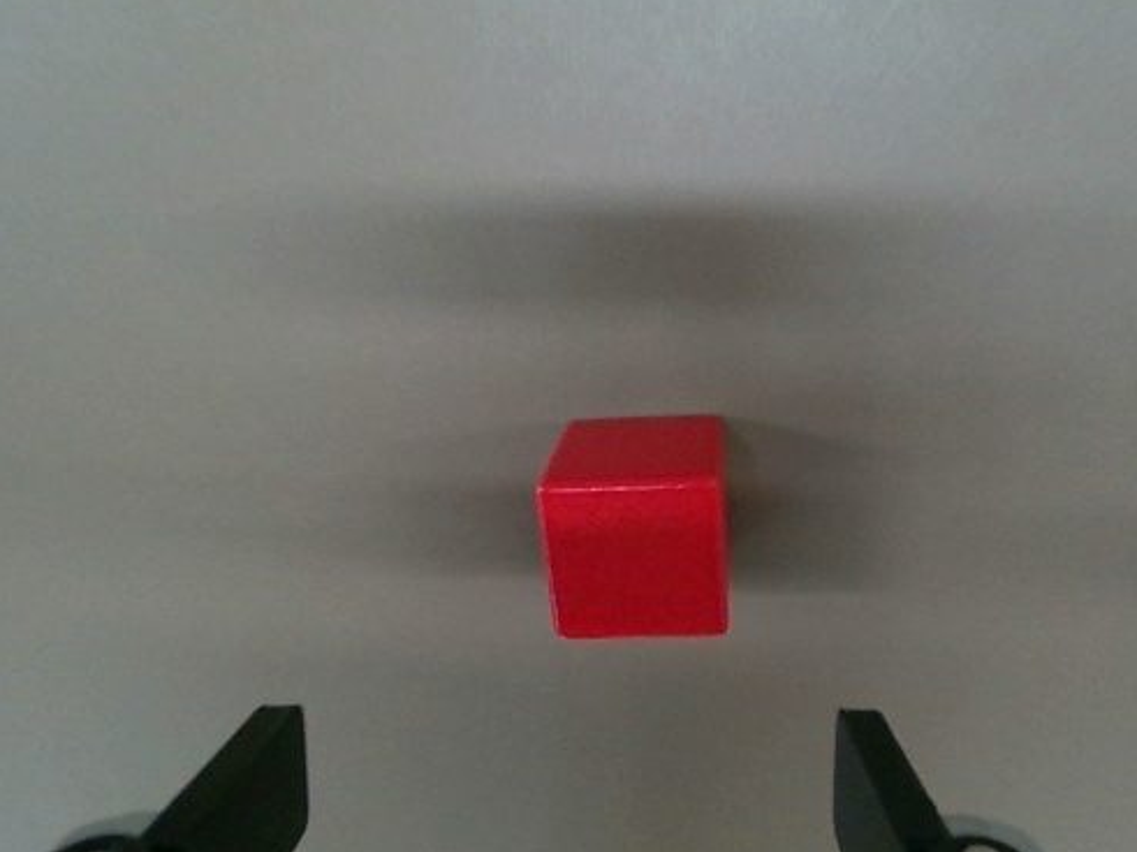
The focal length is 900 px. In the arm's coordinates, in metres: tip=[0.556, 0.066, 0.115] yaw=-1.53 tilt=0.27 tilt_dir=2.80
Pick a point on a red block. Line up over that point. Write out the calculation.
Red block: pixel (631, 496)
Spot straight below the gripper: (622, 518)
Offset right in the image ≈ 0.002 m
Offset up in the image ≈ 0.007 m
Image right, in the arm's axes = (cos(yaw), sin(yaw)) = (cos(-1.53), sin(-1.53)) = (0.041, -0.999)
Image up, in the arm's axes = (-sin(yaw), cos(yaw)) = (0.999, 0.041)
Move = offset right * image right + offset up * image up = 0.002 * (0.041, -0.999) + 0.007 * (0.999, 0.041) = (0.007, -0.002) m
New position = tip + move = (0.556, 0.066) + (0.007, -0.002) = (0.563, 0.064) m
Length of the move = sqrt(0.007^2 + (-0.002)^2) = 0.007 m
Lined up to begin with (within 0.02 m)? 0.007 < 0.02, so yes
